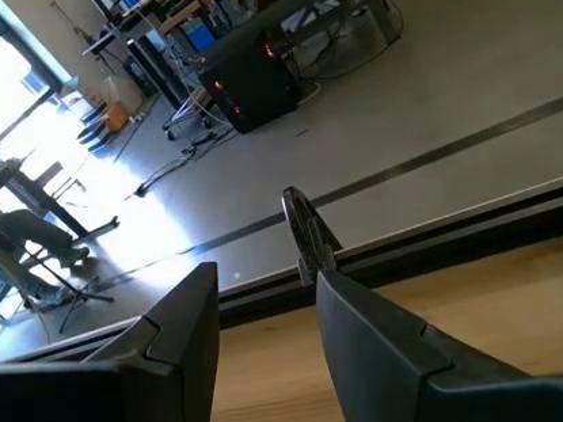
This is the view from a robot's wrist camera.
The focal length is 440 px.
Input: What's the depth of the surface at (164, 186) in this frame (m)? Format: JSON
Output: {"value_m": 3.23}
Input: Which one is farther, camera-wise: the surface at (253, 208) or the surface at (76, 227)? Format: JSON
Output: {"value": "surface at (76, 227)"}
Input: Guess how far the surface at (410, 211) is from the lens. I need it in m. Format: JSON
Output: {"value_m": 1.64}
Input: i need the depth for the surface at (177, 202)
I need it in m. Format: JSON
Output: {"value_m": 2.91}
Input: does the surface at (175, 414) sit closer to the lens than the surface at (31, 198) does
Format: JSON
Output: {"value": true}
